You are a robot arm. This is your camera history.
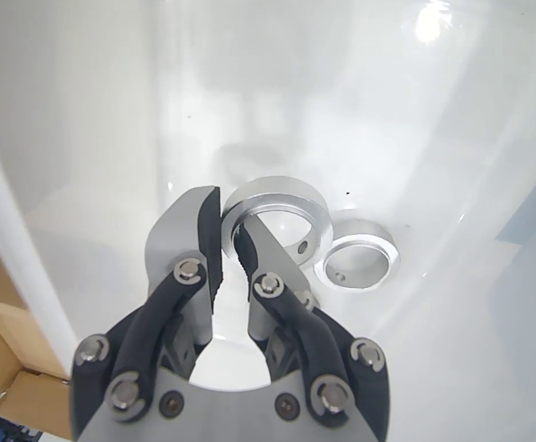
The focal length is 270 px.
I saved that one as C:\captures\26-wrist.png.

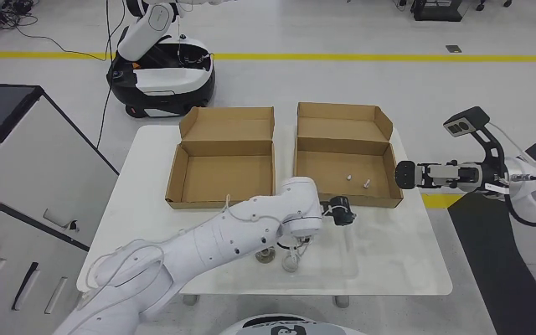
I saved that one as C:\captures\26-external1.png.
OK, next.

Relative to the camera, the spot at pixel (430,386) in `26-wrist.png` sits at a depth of 274 mm.
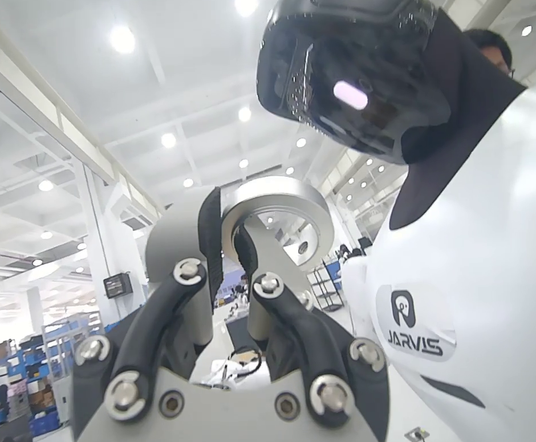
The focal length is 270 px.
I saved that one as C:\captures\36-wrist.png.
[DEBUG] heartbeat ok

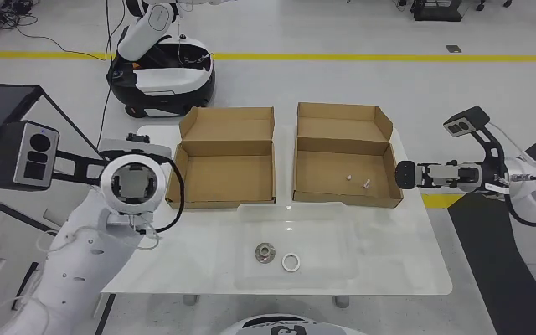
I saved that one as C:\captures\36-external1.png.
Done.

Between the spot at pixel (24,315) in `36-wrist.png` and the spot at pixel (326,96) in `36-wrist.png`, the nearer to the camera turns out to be the spot at pixel (326,96) in `36-wrist.png`.
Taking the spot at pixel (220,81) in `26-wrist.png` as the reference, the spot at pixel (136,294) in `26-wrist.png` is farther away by 100 mm.
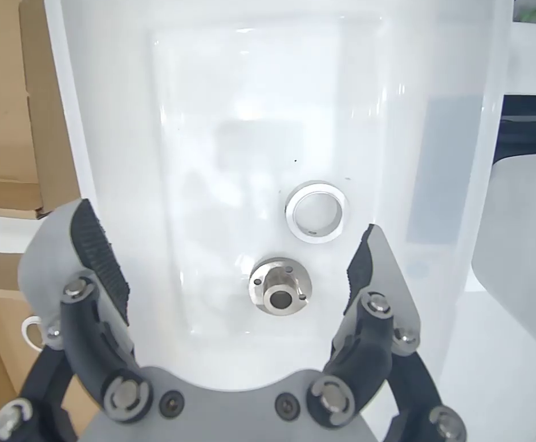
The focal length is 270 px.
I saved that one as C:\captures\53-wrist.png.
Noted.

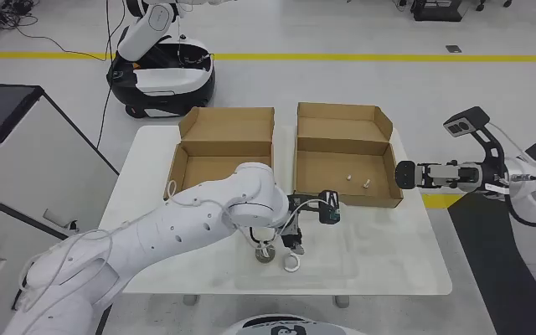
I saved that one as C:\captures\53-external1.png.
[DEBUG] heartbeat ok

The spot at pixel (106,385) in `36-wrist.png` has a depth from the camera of 64 mm.
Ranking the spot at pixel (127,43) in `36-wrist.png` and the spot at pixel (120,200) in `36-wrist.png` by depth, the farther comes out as the spot at pixel (120,200) in `36-wrist.png`.
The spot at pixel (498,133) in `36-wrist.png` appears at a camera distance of 235 mm.
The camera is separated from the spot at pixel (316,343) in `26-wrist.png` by 75 mm.
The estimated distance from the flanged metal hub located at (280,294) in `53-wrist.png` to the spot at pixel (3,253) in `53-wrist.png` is 285 mm.
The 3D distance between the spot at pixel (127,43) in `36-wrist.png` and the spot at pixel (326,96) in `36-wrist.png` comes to 4835 mm.
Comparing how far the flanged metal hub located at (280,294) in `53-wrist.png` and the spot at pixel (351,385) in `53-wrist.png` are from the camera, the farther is the flanged metal hub located at (280,294) in `53-wrist.png`.
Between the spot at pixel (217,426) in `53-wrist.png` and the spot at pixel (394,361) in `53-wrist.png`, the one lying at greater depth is the spot at pixel (394,361) in `53-wrist.png`.
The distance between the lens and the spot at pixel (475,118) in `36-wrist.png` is 262 mm.
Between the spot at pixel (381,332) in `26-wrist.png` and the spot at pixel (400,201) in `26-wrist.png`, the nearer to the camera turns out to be the spot at pixel (400,201) in `26-wrist.png`.
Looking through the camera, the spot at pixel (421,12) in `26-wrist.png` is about 113 mm away.
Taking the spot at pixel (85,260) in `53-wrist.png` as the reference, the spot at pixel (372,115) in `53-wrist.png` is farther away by 130 mm.
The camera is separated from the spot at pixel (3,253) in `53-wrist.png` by 241 mm.
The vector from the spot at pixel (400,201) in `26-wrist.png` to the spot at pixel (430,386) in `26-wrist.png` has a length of 218 mm.
